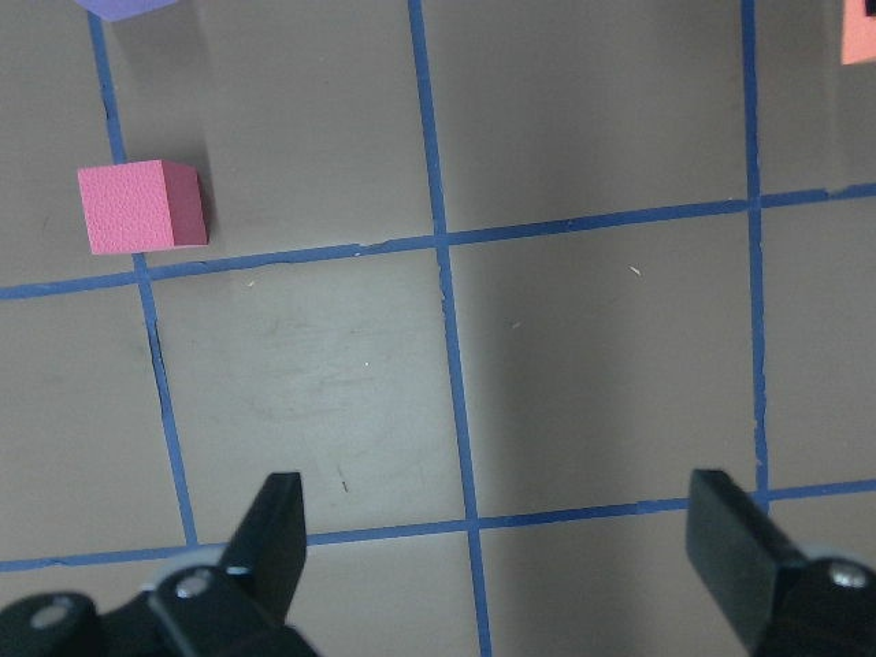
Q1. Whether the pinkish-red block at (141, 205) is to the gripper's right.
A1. No.

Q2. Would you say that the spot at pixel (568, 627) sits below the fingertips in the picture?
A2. Yes.

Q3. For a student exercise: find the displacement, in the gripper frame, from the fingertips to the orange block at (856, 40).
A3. Right: 23.6 cm; up: 16.4 cm; forward: 28.2 cm.

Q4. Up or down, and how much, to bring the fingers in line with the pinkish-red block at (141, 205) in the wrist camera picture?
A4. Up: 6.1 cm.

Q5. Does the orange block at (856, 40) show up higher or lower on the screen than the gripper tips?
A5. Higher.

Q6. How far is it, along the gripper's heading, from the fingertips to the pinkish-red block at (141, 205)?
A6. Approximately 29.9 cm.

